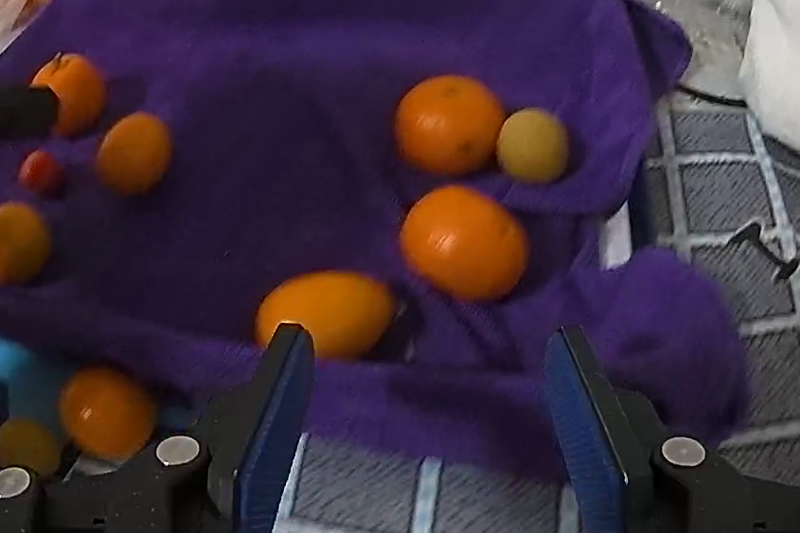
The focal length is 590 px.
Query: Which arrow key, left or right, moves a cursor on this image from the tiny red fruit at (41, 172) toward the yellow-green round fruit at (536, 142)?
Result: right
Query: If the yellow-green round fruit at (536, 142) stays put and the tiny red fruit at (41, 172) is nudged sideways toward it, is the tiny red fruit at (41, 172) nudged right or left?
Result: right
Query: If paint floods the photo upward from the bottom, does the big orange at (462, 240) stay clear of it longer than the yellow-green round fruit at (536, 142)?
Result: no
